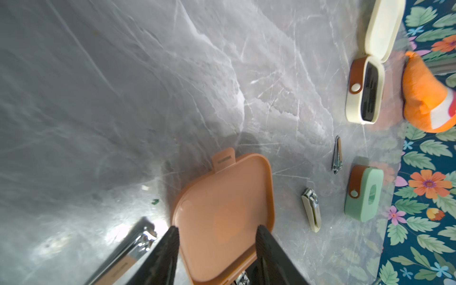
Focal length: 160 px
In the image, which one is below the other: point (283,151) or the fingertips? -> The fingertips
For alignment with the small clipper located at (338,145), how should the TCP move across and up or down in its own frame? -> 206 mm right, then 41 mm down
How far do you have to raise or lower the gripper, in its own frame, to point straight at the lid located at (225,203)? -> 30 mm down
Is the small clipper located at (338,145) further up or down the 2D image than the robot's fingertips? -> Up
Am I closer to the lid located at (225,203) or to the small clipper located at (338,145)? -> The lid
